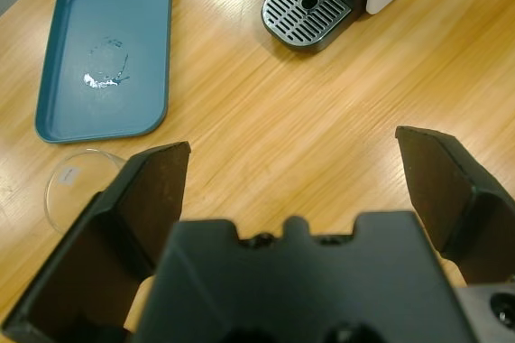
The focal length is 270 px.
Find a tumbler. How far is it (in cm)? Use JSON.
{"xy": [78, 183], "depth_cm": 30.8}
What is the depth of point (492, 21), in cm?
29.0
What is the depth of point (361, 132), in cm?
28.2
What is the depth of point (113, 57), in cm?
33.8
